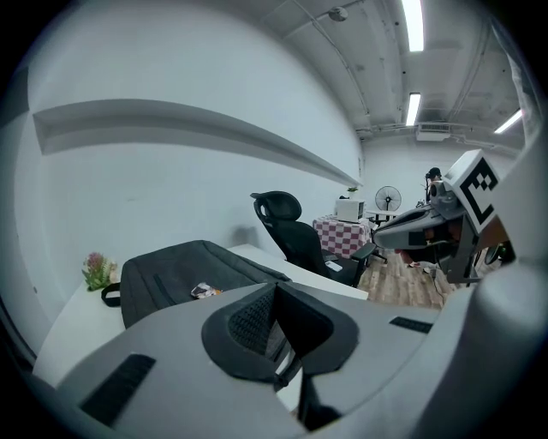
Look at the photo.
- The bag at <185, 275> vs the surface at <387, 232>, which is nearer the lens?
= surface at <387, 232>
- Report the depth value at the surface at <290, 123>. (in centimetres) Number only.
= 94.4
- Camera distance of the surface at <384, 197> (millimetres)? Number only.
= 3136
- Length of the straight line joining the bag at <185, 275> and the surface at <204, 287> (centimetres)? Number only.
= 6.9
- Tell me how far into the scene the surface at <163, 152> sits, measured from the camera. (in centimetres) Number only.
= 49.6
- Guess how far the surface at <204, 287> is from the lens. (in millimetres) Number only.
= 254
